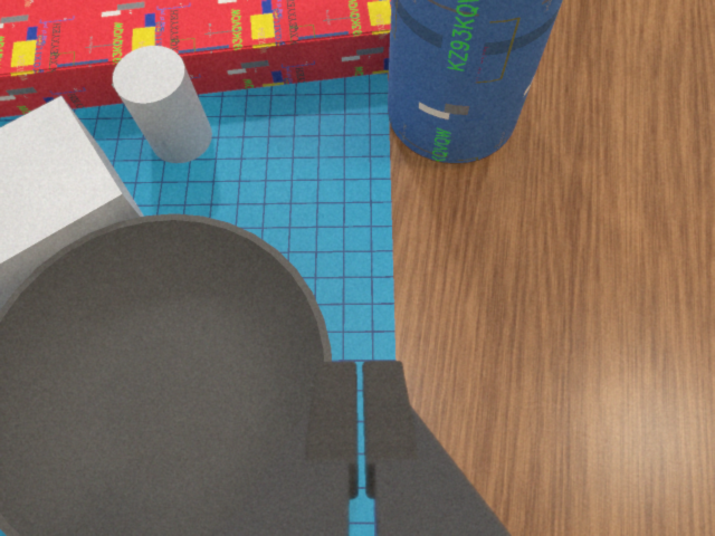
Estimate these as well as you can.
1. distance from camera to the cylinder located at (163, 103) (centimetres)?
Around 26 centimeters.
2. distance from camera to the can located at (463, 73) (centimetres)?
Around 23 centimeters.
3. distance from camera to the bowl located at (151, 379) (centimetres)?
Around 25 centimeters.
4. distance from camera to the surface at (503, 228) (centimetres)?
Around 28 centimeters.
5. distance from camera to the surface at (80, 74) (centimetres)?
Around 29 centimeters.
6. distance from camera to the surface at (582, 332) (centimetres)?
Around 26 centimeters.
